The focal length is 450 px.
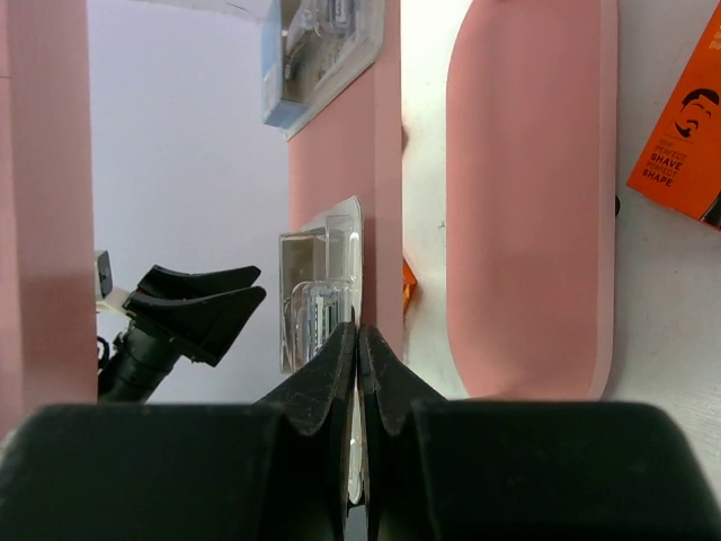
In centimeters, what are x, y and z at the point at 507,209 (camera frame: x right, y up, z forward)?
(12.5, 5.0, 37.0)

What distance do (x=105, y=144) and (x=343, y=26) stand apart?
26.27 inches

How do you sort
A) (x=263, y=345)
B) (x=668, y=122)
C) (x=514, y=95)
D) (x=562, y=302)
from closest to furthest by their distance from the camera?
(x=668, y=122)
(x=562, y=302)
(x=514, y=95)
(x=263, y=345)

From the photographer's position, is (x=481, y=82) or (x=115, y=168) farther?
(x=115, y=168)

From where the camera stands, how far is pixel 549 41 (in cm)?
32.4

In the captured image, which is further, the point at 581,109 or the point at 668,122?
the point at 581,109

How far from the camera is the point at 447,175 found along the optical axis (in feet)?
1.476

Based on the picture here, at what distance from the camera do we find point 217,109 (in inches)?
32.24

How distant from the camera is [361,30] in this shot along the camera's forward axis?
0.750ft

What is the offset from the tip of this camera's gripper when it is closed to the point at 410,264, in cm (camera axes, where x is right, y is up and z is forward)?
(7.1, 2.5, 43.2)

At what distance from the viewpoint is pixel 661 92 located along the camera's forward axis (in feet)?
0.908

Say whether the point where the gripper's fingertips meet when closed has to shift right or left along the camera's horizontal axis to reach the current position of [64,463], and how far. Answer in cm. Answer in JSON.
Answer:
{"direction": "left", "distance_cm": 1.8}

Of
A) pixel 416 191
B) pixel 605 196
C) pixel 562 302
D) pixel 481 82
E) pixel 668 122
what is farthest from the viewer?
pixel 416 191

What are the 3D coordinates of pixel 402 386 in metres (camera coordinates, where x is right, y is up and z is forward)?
(0.009, -0.023, 0.088)

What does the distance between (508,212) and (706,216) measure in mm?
149

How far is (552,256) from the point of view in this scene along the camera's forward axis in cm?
32.9

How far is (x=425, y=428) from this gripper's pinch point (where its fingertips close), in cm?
11.5

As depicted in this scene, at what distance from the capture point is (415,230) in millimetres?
567

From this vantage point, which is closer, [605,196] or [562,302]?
[605,196]

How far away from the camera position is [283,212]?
0.878m

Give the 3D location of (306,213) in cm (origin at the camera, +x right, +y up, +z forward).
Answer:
(-3.9, 4.2, 33.6)

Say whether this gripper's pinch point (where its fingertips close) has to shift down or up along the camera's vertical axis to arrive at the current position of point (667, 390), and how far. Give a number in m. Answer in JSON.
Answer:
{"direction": "down", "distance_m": 0.058}

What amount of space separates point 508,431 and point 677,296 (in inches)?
11.94

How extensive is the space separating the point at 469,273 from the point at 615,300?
13.6 cm

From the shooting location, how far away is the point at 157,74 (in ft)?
2.543

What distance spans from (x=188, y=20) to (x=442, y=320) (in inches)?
27.65

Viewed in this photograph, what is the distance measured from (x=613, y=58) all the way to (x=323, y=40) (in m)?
0.191
